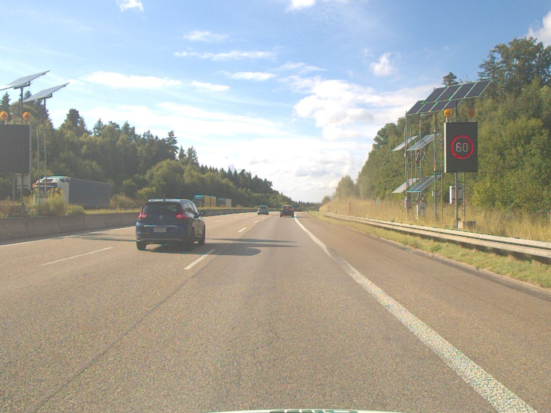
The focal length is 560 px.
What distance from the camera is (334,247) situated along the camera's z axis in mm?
20901

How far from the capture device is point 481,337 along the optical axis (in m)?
6.70

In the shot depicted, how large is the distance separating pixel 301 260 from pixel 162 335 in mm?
9402

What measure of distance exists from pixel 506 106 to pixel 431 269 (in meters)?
55.5

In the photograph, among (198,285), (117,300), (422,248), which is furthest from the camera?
(422,248)

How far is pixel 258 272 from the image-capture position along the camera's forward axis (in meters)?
12.9

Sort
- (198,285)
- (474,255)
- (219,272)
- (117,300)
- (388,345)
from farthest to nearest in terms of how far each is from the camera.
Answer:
1. (474,255)
2. (219,272)
3. (198,285)
4. (117,300)
5. (388,345)

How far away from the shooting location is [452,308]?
8551 mm

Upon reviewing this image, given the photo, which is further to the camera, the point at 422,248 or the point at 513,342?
the point at 422,248

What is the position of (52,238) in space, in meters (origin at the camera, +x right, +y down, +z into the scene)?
(-9.56, 1.30, 24.00)

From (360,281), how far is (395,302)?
259 centimetres

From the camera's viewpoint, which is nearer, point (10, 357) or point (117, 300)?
point (10, 357)

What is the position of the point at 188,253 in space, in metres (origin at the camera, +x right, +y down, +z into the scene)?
(-2.75, 1.42, 17.56)

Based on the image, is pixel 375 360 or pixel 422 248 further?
pixel 422 248

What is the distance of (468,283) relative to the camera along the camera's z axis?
11395 mm

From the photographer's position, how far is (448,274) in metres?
12.9

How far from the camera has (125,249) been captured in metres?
18.7

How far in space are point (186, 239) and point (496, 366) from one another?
12.6 meters

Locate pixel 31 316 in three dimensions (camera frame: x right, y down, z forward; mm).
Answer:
(-3301, 1417, 7592)

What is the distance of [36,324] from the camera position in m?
7.11

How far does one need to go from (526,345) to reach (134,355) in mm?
4299

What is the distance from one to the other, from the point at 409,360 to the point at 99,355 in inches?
124

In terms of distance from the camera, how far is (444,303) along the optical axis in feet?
29.6
